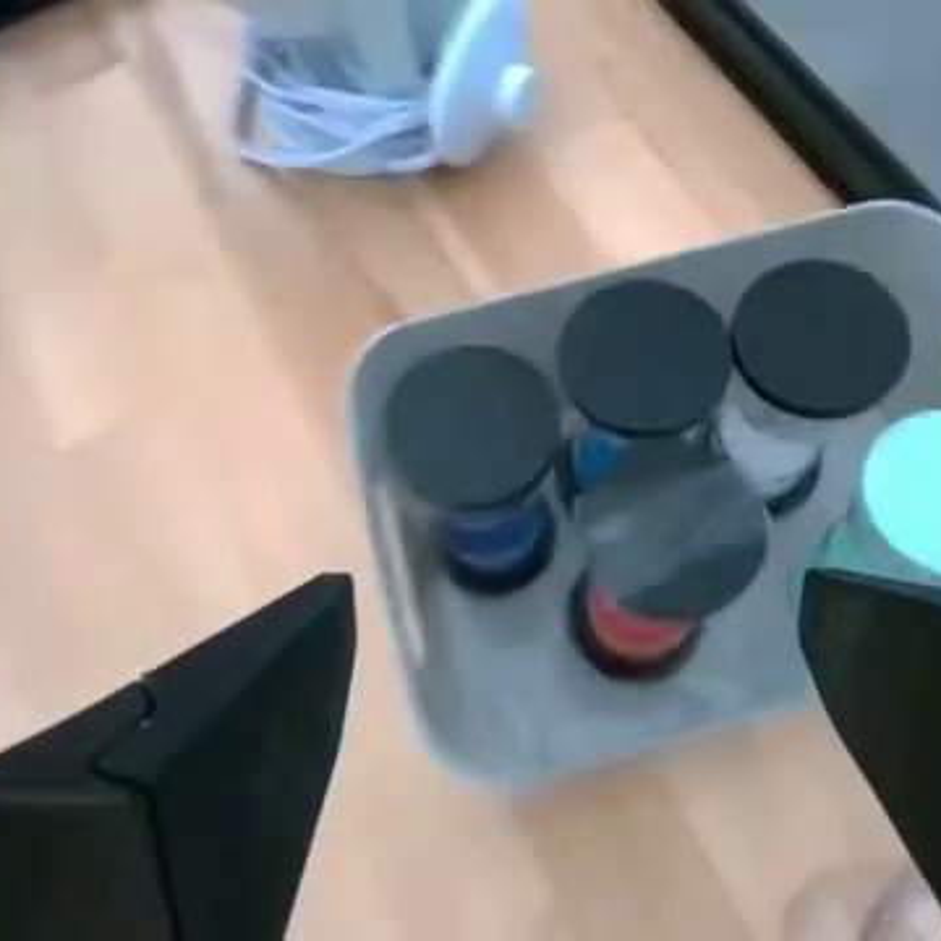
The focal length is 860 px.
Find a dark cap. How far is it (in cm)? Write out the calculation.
Pixel: (822, 343)
Endpoints: (733, 339), (908, 339)
Size in the image = 908 - 733 = 175 px
Actual size: about 4.5 cm
Depth = focal length * actual size / size in the image = 860 * 4.5 / 175 = 22.1 cm
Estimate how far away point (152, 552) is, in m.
0.322
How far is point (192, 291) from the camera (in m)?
0.367
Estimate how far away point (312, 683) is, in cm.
9.0
